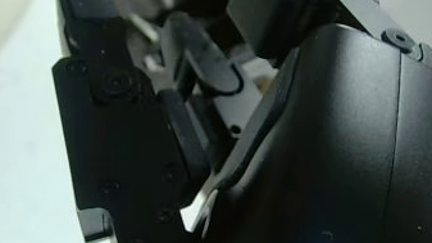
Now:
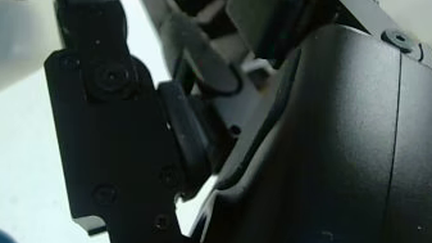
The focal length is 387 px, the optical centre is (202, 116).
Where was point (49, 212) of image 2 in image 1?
out of view
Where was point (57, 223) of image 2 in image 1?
out of view
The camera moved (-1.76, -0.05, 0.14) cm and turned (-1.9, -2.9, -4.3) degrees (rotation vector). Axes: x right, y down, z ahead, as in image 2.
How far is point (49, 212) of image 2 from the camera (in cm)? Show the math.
Same point in image 1: out of view, so can't triangulate
Depth ≈ 30.2 cm
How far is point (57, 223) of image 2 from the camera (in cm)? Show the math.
Same point in image 1: out of view, so can't triangulate
Depth ≈ 30.6 cm
